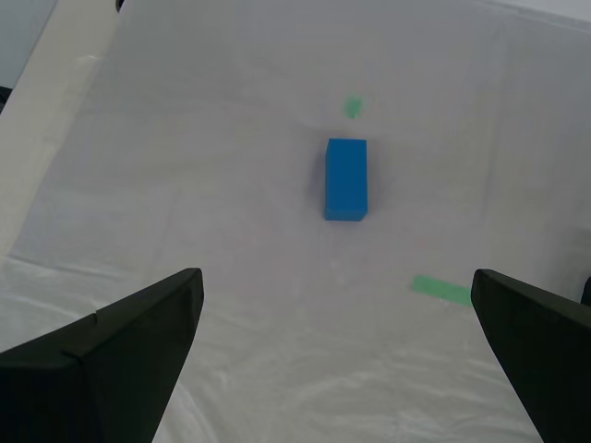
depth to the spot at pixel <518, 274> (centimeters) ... 38.3
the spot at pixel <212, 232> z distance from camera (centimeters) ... 39.1
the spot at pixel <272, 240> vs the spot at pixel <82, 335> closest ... spot at pixel <82, 335>
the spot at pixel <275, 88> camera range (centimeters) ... 43.0
